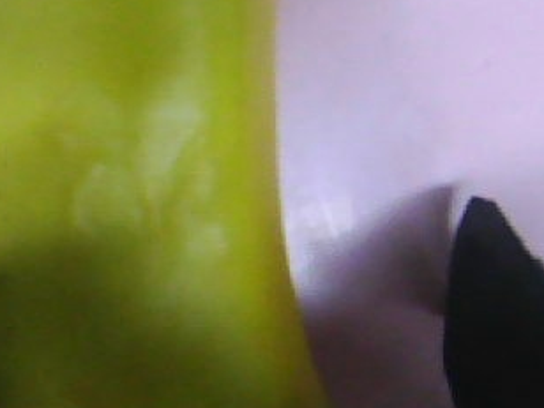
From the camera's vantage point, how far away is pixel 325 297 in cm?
13.8

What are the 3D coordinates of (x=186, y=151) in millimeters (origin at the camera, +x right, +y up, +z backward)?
(-9, 5, -89)

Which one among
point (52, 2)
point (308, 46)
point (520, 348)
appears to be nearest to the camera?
point (52, 2)

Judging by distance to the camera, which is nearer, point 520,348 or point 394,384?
point 520,348

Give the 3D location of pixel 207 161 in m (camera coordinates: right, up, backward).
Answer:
(-0.007, 0.004, -0.090)

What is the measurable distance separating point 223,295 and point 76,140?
0.02 meters

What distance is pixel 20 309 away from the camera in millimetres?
90

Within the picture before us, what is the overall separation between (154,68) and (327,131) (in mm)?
54

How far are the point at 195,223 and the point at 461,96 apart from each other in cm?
6.7

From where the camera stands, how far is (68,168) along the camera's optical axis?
87mm

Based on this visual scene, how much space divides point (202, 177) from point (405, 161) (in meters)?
0.06

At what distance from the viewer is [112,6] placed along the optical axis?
8.6 cm

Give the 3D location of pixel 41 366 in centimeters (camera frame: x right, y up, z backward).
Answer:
(-2.4, -1.7, -9.1)

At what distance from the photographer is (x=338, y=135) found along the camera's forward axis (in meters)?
0.14

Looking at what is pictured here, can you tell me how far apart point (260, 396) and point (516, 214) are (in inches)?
2.68

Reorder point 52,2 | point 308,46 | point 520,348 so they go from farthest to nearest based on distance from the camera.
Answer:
point 308,46
point 520,348
point 52,2

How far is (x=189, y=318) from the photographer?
0.09m

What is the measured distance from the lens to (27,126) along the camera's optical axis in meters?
0.09

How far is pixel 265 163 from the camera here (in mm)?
98

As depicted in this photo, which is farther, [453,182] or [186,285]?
[453,182]

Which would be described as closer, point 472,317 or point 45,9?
point 45,9

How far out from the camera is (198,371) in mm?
90
